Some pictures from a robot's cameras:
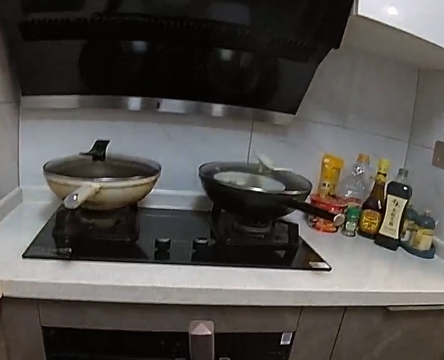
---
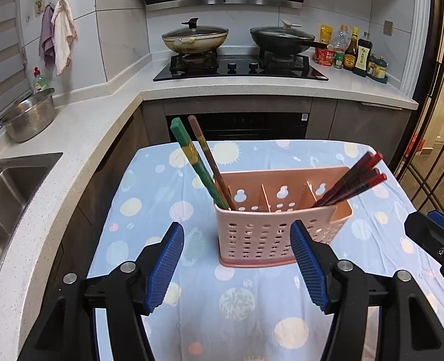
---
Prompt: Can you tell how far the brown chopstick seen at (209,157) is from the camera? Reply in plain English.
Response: In camera coordinates, the brown chopstick seen at (209,157) has a depth of 23.9 centimeters.

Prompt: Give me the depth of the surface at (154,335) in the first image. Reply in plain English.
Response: The estimated depth of the surface at (154,335) in the first image from the camera is 78.8 centimeters.

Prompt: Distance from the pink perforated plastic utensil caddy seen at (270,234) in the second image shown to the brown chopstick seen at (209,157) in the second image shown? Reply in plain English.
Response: In the real scene, the brown chopstick seen at (209,157) in the second image shown and the pink perforated plastic utensil caddy seen at (270,234) in the second image shown are separated by 11.5 centimeters, point to point.

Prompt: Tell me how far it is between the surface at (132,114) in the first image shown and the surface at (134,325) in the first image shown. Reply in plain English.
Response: A string stretched from the surface at (132,114) in the first image shown to the surface at (134,325) in the first image shown would measure 71.9 centimeters.

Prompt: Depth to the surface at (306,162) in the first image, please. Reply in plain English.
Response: The distance from the camera to the surface at (306,162) in the first image is 139.3 centimeters.

